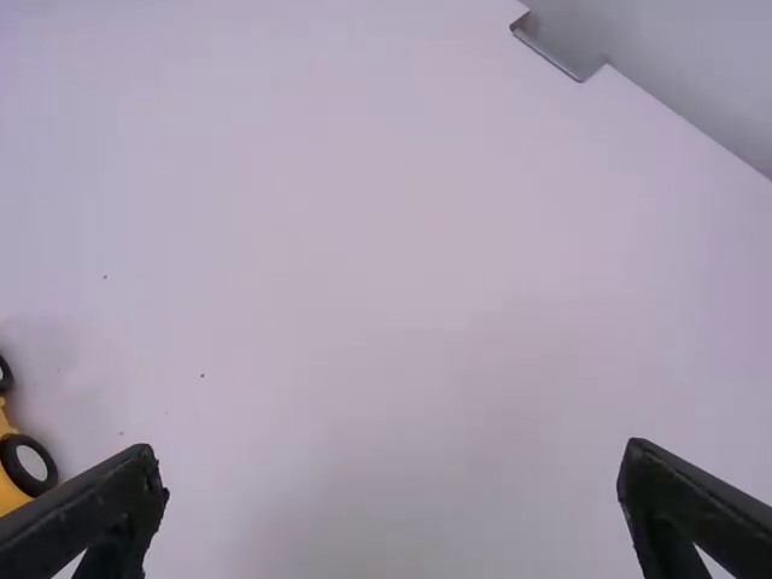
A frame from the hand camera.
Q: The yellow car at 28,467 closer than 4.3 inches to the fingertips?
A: no
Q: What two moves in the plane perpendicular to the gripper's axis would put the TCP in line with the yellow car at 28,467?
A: 5.4 inches to the left, 2.5 inches down
